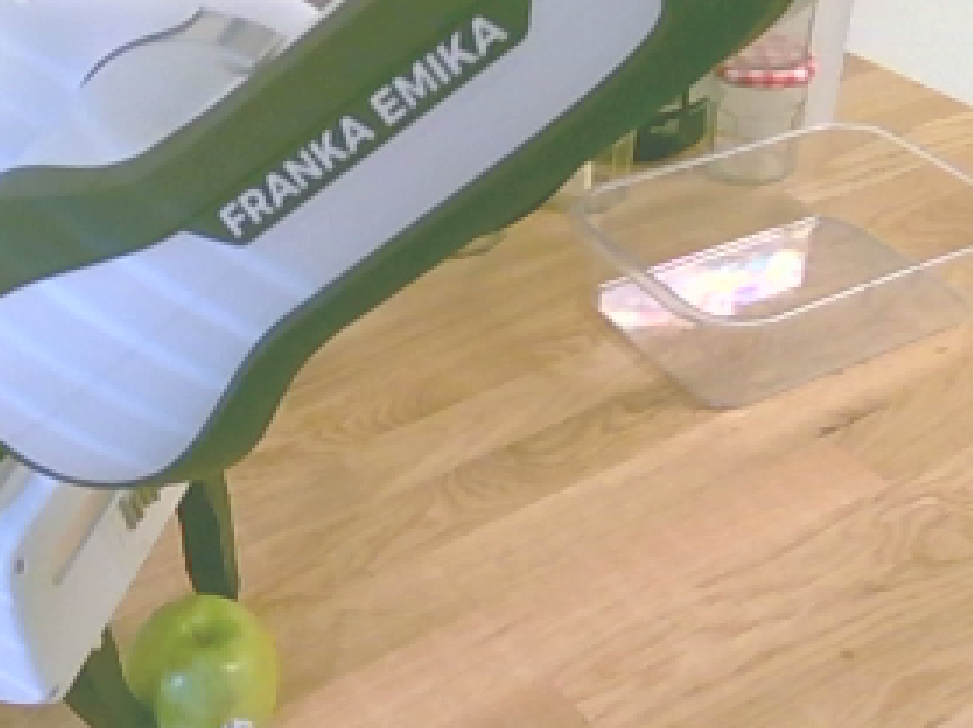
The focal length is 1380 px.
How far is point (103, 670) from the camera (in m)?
0.547
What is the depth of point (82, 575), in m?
0.512
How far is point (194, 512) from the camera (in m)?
0.628
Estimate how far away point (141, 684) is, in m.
0.577
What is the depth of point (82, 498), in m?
0.512
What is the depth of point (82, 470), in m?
0.368
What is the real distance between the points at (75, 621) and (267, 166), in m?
0.258
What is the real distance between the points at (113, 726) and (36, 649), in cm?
11.6
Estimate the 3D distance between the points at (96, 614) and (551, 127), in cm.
30.6
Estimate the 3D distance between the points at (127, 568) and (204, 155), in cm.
26.7
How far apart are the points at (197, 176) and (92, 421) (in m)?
0.074
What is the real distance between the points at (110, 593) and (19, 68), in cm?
21.0
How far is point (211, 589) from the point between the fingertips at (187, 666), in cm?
4.1
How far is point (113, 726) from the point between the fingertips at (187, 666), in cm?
5.5
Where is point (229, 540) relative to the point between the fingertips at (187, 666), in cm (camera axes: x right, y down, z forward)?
1.8, -5.8, 0.7
